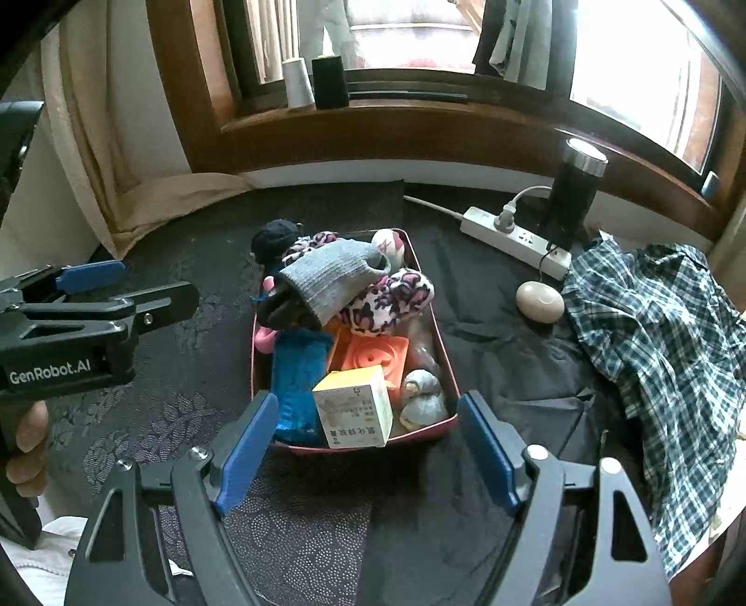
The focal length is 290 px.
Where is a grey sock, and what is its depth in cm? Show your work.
Position in the image: (335, 272)
Edge pixels: (319, 248), (356, 295)
Apparent span = √((356 - 319)² + (295 - 248)²) = 60 px
True span ≈ 5.0 cm
Distance from the camera = focal length · true span / apparent span = 290 · 5.0 / 60 = 24.2 cm
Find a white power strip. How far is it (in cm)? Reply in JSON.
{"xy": [521, 244], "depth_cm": 37.0}
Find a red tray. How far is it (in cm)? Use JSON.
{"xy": [260, 362], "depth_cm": 25.9}
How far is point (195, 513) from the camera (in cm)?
5.0
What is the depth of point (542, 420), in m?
0.25
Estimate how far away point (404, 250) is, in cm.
33.6
